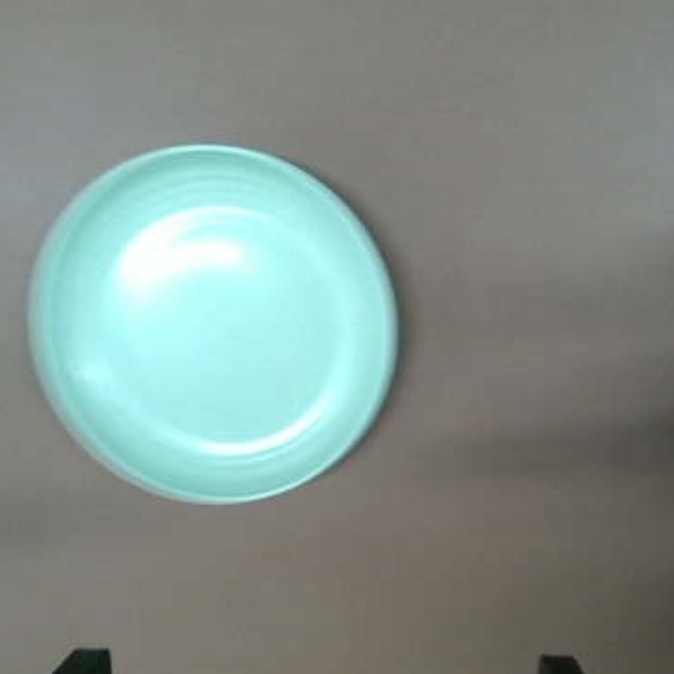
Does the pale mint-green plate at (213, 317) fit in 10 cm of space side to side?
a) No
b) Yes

a

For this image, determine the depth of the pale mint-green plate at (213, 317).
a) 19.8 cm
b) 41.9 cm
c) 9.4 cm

b

